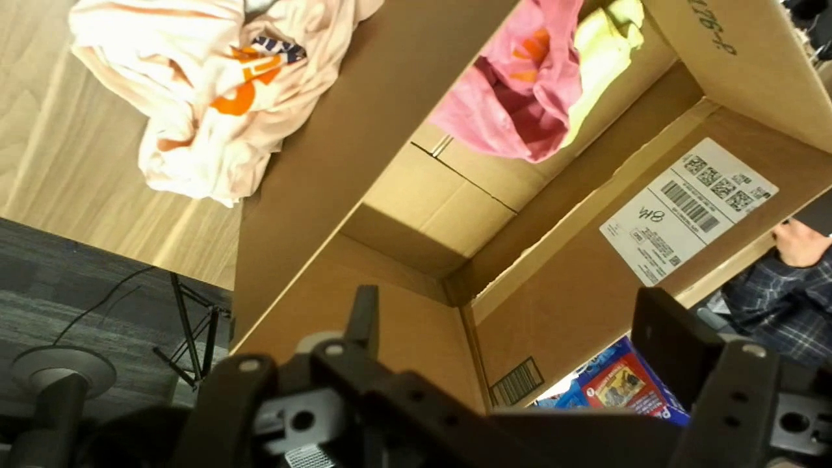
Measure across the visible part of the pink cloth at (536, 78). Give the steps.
True size ≈ 15.2 cm
Edge pixels: (479, 151), (574, 31)
Apparent size = √((574 - 479)² + (151 - 31)²) = 153 px
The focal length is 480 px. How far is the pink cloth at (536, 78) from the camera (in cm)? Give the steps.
Depth = focal length × true size / apparent size = 480 × 15.2 / 153 = 47.7 cm
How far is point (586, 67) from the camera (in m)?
0.509
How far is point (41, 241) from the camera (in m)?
1.440
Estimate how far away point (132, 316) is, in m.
1.703
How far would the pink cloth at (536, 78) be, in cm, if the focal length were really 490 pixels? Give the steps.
Depth = focal length × true size / apparent size = 490 × 15.2 / 153 = 48.7 cm
